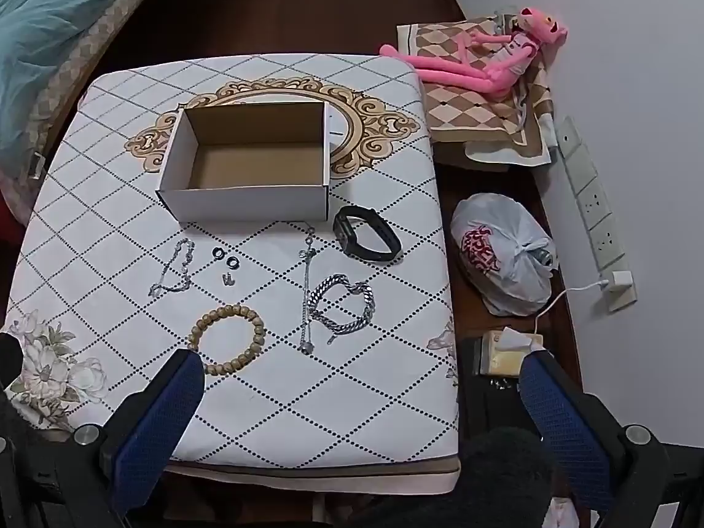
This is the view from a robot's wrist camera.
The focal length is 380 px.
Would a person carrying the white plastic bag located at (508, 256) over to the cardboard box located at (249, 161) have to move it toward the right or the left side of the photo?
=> left
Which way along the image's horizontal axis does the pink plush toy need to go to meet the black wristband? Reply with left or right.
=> left
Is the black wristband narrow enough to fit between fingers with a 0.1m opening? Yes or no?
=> yes
